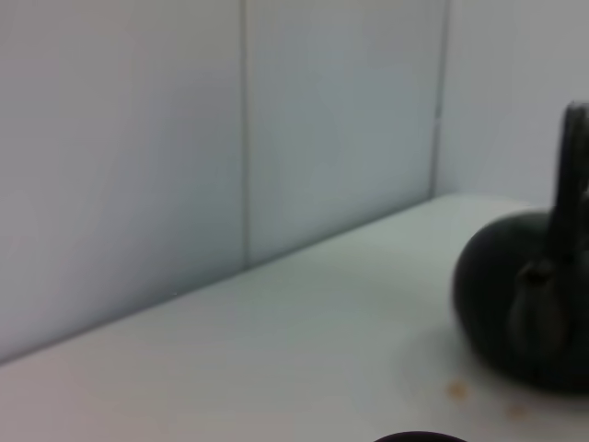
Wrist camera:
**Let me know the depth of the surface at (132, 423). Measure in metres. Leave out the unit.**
0.311

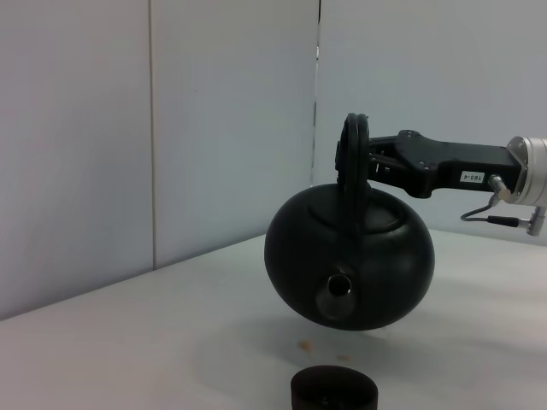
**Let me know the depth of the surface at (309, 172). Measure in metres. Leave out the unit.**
0.925

